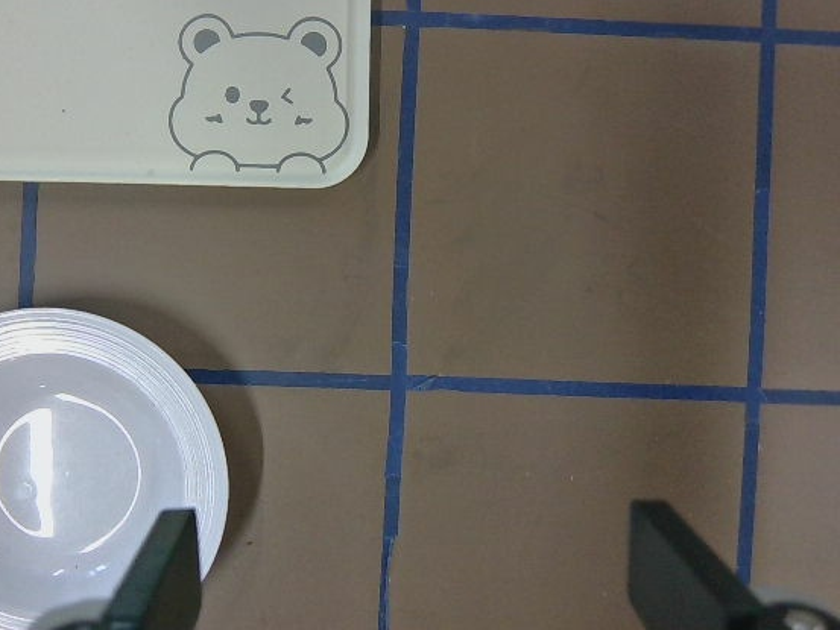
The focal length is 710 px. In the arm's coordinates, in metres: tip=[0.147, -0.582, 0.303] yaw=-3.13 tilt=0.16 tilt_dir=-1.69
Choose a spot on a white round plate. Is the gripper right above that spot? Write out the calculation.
White round plate: pixel (31, 447)
Going straight down, the gripper lands at: (368, 376)
Error right in the image ≈ -0.220 m
Error up in the image ≈ -0.039 m
Image right, in the arm's axes = (cos(yaw), sin(yaw)) = (cos(-3.13), sin(-3.13)) = (-1.000, -0.012)
Image up, in the arm's axes = (-sin(yaw), cos(yaw)) = (0.012, -1.000)
Move = error right × image right + error up × image up = -0.220 × (-1.000, -0.012) + (-0.039) × (0.012, -1.000) = (0.220, 0.042) m
New position = tip + move = (0.147, -0.582) + (0.220, 0.042) = (0.367, -0.540) m
Distance to move = √(0.220² + 0.042²) = 0.224 m
Lined up (within 0.02 m)? 0.224 ≥ 0.02, so no
